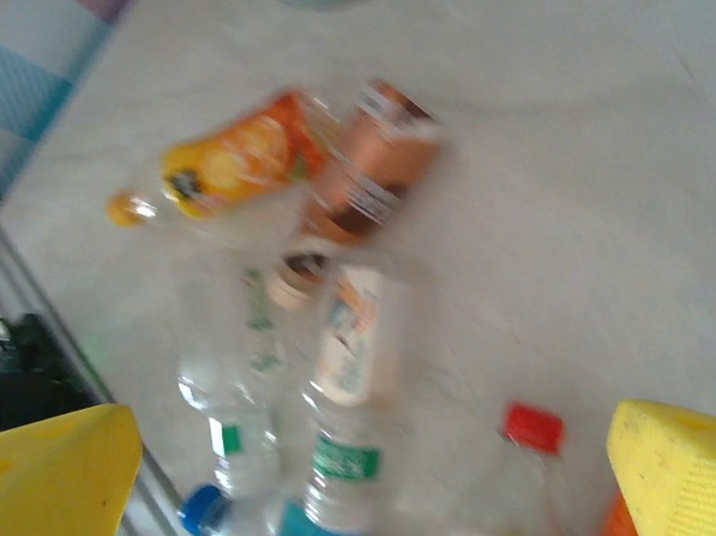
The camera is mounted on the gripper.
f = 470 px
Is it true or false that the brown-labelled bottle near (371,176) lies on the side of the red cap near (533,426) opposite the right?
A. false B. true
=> B
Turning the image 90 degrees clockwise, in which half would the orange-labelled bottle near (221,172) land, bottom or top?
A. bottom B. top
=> B
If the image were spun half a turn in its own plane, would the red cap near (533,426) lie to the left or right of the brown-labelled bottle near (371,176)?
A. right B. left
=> B
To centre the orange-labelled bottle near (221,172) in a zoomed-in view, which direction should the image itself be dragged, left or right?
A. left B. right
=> B
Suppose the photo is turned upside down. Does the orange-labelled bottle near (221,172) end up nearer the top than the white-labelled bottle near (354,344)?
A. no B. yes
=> A
